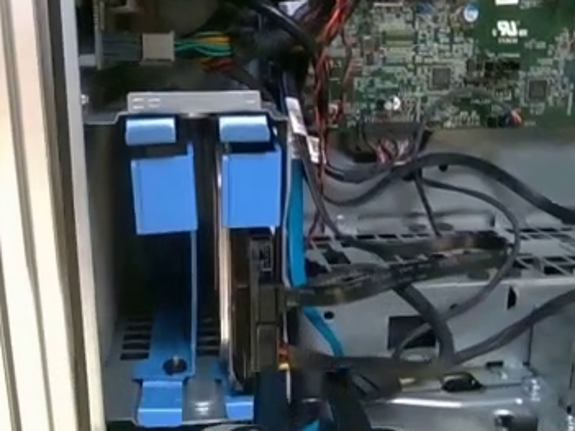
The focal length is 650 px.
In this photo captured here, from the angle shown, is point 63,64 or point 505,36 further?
point 505,36

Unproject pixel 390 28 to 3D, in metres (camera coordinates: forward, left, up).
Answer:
(0.356, -0.056, 0.102)

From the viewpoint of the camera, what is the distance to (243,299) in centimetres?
23.5

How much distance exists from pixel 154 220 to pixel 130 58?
0.057m

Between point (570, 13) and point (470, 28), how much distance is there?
60 mm

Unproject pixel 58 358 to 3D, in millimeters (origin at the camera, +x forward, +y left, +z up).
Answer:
(379, 136, -85)

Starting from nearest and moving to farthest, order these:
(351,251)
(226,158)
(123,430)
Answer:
(226,158)
(123,430)
(351,251)

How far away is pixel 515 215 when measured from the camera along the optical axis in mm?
399

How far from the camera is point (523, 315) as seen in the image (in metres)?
0.320

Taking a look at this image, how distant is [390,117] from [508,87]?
0.072 metres

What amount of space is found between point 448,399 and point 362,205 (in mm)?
133

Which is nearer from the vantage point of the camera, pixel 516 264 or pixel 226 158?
pixel 226 158

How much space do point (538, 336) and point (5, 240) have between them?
284 mm

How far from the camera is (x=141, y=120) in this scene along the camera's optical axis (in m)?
0.207

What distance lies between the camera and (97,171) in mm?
212

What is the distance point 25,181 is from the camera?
1.161 feet

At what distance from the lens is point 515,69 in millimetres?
367

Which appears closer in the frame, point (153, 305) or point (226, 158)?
point (226, 158)

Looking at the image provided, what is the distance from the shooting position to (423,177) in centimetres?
39.7

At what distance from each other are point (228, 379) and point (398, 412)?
86 mm

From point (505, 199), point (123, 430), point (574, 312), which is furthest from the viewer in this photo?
point (505, 199)

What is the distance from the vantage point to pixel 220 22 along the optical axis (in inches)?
12.28

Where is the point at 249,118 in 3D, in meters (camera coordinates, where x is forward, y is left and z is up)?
(0.214, 0.013, 0.032)
